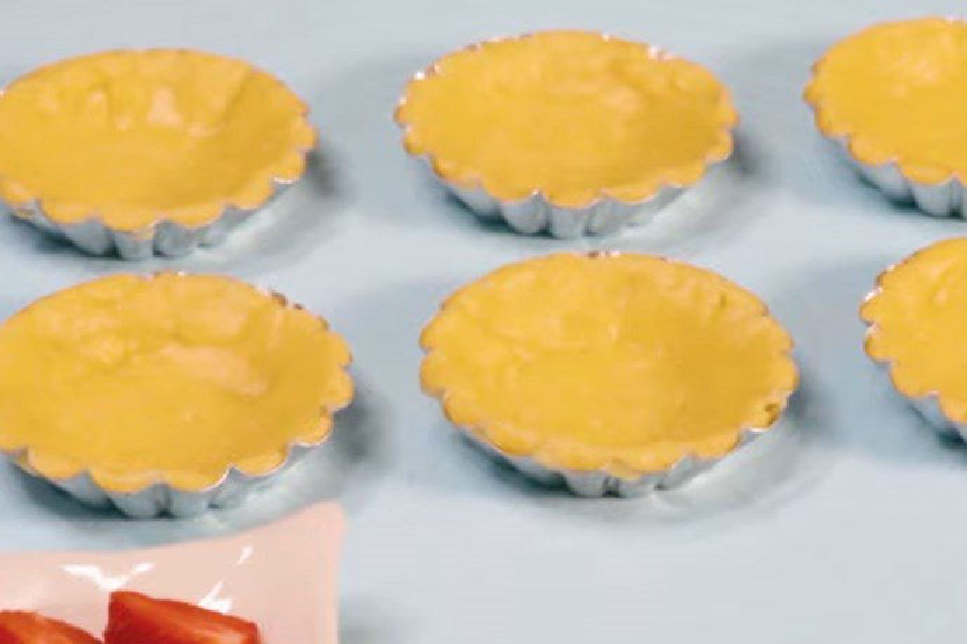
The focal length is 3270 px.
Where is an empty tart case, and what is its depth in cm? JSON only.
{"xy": [607, 371], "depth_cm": 68.6}
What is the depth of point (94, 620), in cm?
59.0
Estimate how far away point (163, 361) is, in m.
0.676
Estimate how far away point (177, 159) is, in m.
0.745
